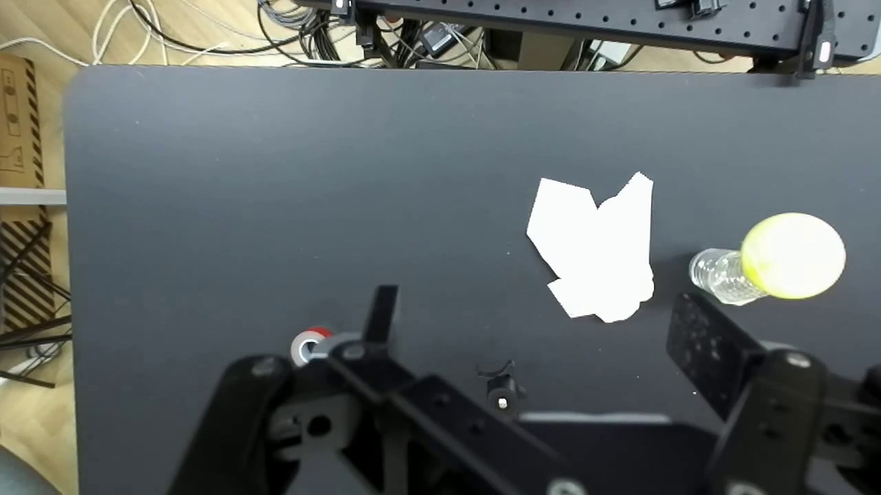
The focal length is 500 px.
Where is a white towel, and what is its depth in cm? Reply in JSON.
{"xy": [598, 255], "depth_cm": 59.7}
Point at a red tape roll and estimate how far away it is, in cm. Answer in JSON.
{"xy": [299, 346], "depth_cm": 62.5}
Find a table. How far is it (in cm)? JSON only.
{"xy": [274, 192], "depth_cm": 63.3}
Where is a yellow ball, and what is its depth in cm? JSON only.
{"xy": [795, 255], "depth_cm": 40.8}
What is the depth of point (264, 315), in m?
0.65
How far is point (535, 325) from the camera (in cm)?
61.5
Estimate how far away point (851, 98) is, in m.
0.55
